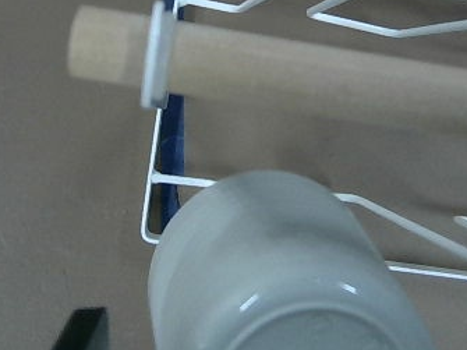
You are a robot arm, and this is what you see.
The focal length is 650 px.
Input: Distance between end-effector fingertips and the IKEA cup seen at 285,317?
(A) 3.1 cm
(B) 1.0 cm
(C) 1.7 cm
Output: (A)
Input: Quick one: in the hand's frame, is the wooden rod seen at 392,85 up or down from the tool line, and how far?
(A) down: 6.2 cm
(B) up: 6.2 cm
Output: (B)
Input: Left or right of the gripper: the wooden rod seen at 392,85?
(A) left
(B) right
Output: (B)
